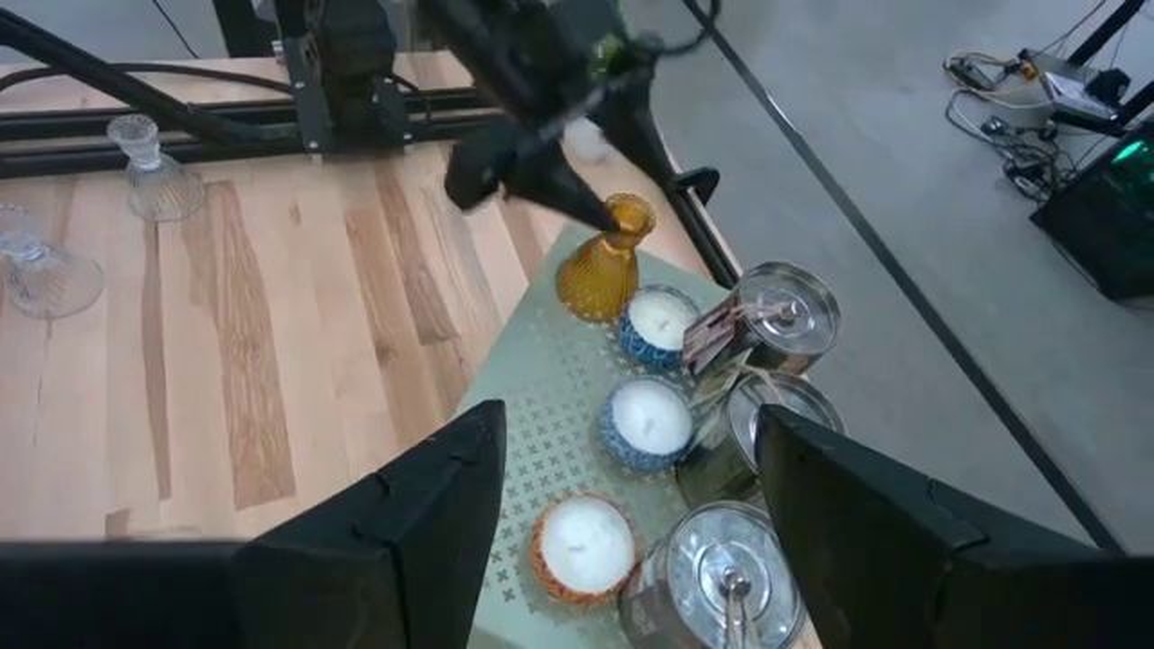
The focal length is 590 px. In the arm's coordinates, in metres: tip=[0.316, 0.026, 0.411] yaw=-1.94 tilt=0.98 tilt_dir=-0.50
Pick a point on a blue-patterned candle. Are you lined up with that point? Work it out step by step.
Blue-patterned candle: at (646, 420)
Spot straight below the gripper: (500, 629)
Gap right in the picture ≈ 0.084 m
Gap up in the picture ≈ 0.124 m
Picture right, in the arm's axes = (cos(yaw), sin(yaw)) = (cos(-1.94), sin(-1.94)) = (-0.361, -0.933)
Picture up, in the arm's axes = (-sin(yaw), cos(yaw)) = (0.933, -0.361)
Move = gap right · picture right + gap up · picture up = 0.084 · (-0.361, -0.933) + 0.124 · (0.933, -0.361) = (0.085, -0.123) m
Target = tip + move = (0.316, 0.026) + (0.085, -0.123) = (0.401, -0.097) m
Distance to move = √(0.085² + (-0.123)²) = 0.150 m
Lined up (within 0.02 m)? 0.150 ≥ 0.02, so no
